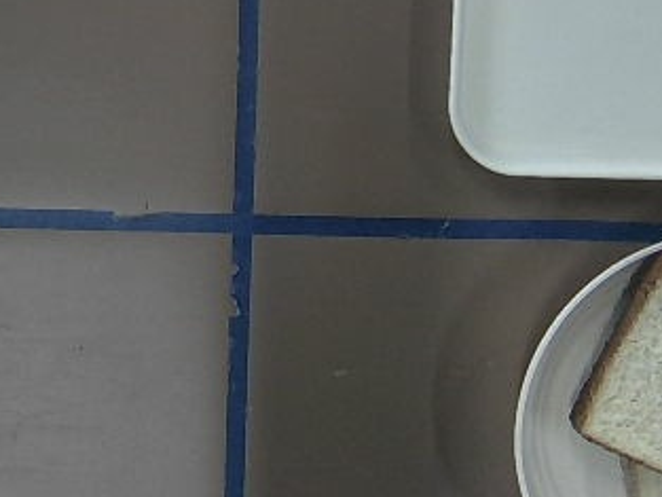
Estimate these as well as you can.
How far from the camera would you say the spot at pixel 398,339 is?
Approximately 50.0 cm.
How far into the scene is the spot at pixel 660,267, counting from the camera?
Approximately 47.8 cm.
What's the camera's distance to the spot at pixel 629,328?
Approximately 48.4 cm.
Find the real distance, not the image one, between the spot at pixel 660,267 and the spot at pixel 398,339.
Approximately 12.6 cm.
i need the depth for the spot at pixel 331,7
Approximately 47.9 cm.
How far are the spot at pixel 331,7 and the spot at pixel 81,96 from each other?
Approximately 12.9 cm.
